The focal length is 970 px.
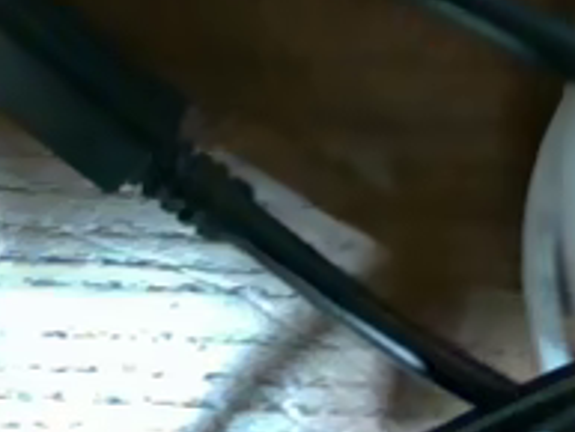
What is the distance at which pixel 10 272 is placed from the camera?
9.5 cm

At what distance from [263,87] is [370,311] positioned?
2.3cm

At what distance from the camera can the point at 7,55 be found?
7.7 centimetres

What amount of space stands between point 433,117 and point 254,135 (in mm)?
17

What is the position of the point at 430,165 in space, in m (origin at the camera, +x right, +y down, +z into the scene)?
(0.013, -0.005, 0.096)

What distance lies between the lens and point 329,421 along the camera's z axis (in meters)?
0.108

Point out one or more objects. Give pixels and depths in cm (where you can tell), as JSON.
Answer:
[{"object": "white cable", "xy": [552, 230]}, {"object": "black plug", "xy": [64, 90], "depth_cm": 7.8}]

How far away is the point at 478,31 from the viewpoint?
0.090 meters

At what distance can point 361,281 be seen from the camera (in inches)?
3.97

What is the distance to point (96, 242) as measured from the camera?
0.095 meters

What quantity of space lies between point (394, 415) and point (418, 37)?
0.042 m

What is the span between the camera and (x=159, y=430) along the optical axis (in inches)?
4.15

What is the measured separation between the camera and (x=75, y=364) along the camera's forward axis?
0.100 m

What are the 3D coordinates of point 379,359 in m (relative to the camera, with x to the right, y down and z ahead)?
(0.009, 0.015, 0.106)
